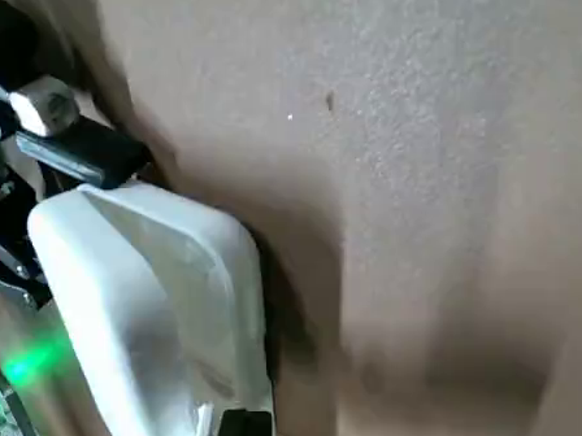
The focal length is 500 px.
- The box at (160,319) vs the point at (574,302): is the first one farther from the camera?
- Yes.
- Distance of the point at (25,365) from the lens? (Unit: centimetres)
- 51.8 centimetres.
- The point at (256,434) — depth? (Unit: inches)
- 5.1 inches.
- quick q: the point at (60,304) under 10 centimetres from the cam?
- No.
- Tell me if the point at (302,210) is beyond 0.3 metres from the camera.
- No.
